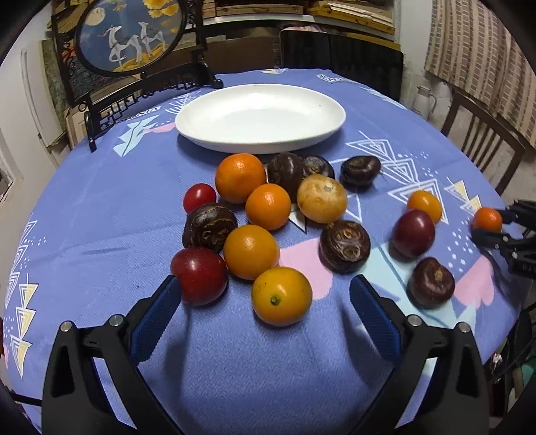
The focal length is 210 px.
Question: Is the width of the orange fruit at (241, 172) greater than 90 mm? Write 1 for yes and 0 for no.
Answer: 0

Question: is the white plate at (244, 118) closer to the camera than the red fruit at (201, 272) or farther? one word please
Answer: Farther.

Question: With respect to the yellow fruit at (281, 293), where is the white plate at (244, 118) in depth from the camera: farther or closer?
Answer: Farther.

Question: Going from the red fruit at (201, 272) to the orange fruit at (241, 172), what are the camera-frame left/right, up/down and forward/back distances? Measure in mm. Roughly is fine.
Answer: 17 mm right, then 68 mm up, then 48 mm forward.

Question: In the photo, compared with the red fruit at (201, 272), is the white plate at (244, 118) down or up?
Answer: Up.

